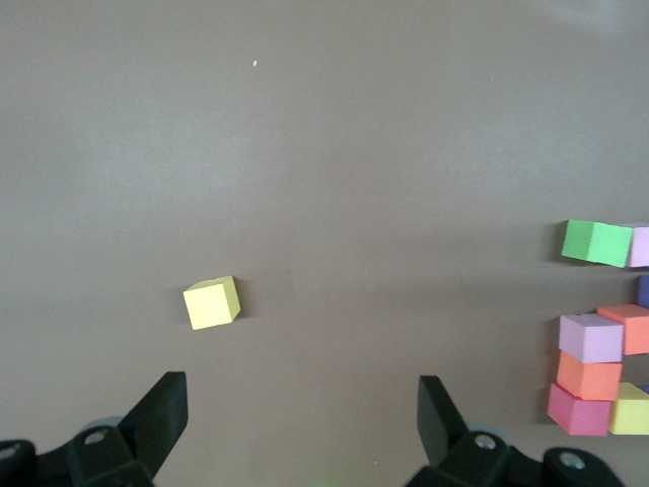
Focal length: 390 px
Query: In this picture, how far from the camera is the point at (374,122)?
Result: 60.7 cm
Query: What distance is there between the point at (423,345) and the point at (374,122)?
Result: 37.1 cm
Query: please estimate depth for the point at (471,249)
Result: 63.7 cm
